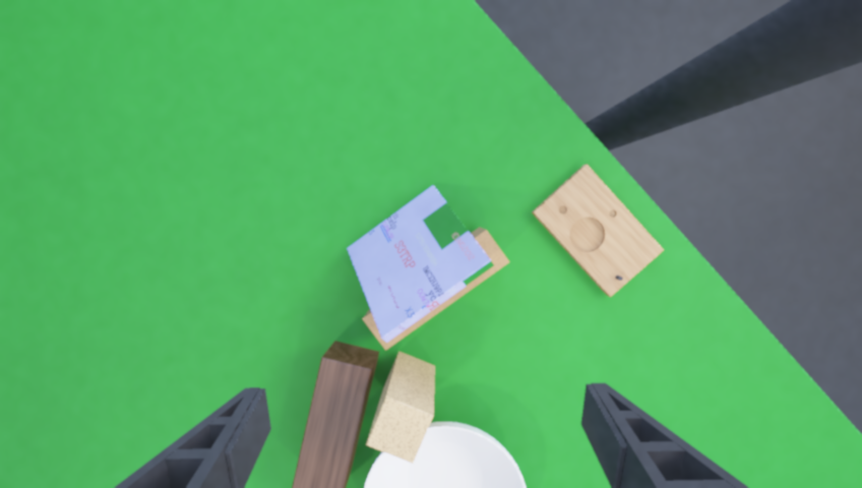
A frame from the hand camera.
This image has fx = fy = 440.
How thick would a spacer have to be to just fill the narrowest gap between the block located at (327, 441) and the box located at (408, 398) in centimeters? 1.2
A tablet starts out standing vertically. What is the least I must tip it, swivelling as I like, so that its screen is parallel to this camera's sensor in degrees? 86
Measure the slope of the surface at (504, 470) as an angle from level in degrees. 42
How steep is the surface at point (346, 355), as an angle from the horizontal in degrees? 90
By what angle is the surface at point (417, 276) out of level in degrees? 50
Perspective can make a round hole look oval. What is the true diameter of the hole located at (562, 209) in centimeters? 0.8
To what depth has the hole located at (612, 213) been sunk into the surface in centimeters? 0.4
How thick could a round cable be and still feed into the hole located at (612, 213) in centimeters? 0.7
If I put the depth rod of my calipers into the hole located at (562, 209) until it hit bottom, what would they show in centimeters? 0.4
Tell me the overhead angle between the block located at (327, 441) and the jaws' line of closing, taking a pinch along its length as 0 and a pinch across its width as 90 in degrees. 76
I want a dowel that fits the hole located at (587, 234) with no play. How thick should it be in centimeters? 3.1
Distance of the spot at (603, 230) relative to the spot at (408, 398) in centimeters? 22.5
